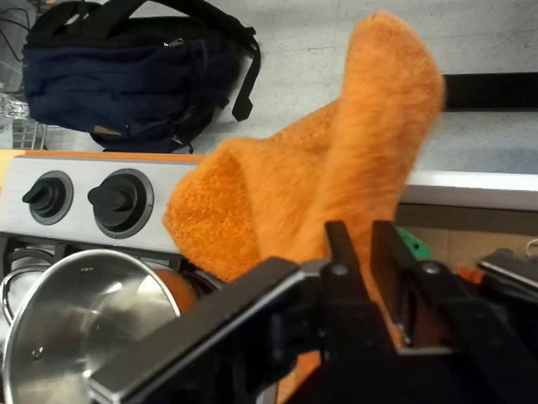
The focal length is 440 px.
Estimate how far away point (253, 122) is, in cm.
103.2
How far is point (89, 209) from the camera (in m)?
0.397
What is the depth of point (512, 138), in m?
0.841
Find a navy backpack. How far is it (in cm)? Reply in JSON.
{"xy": [130, 77], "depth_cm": 77.4}
